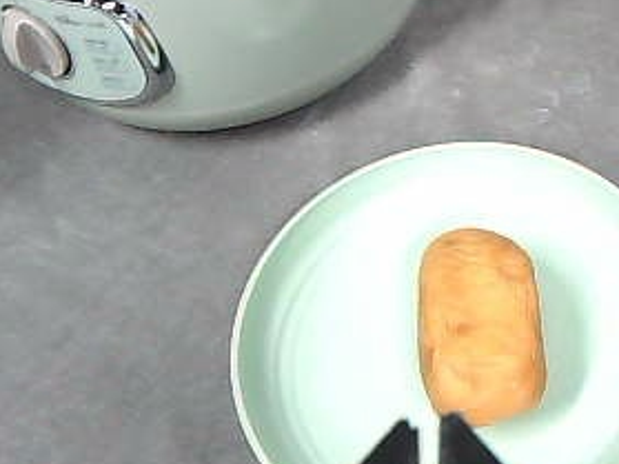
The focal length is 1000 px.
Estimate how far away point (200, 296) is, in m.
0.49
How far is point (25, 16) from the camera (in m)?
0.47
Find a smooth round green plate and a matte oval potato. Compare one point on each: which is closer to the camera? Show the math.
Smooth round green plate: pixel (316, 347), depth ≈ 45.5 cm
Matte oval potato: pixel (482, 323), depth ≈ 39.8 cm
Comparison: 39.8 < 45.5
Closer to the camera: matte oval potato
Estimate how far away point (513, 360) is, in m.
0.39
